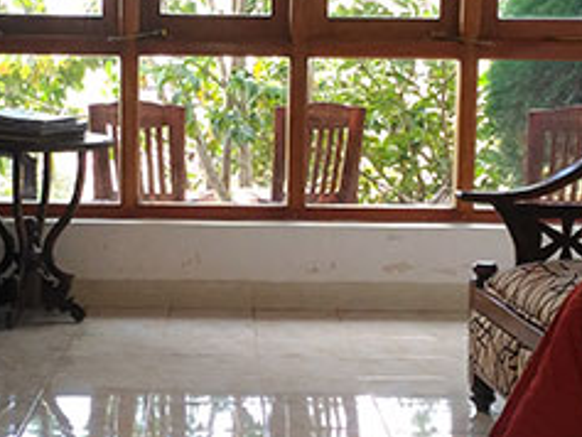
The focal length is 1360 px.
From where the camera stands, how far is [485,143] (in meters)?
5.82

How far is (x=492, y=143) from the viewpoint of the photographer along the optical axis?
582 centimetres

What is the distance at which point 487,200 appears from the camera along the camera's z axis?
397 centimetres

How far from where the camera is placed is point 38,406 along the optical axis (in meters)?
3.94

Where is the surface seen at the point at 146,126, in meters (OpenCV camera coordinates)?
(-0.61, -0.39, 5.70)

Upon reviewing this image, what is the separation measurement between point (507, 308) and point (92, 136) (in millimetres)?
2284

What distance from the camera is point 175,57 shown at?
18.6 feet

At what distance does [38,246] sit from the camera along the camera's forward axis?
206 inches

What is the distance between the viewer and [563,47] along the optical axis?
5.71m

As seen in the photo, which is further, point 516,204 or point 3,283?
point 3,283

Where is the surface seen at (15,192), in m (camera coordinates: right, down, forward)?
(-1.04, -0.10, 5.06)

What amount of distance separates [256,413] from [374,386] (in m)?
0.52

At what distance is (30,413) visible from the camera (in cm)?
385

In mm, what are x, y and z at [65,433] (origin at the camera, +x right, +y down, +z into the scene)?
(-613, 584, 3653)

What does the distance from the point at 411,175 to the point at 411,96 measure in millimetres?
333

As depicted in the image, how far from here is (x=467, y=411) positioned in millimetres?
4018

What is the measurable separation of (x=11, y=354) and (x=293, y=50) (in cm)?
183

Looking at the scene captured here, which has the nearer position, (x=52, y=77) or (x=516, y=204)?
(x=516, y=204)

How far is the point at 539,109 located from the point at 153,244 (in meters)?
1.72

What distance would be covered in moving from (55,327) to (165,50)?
1287 millimetres
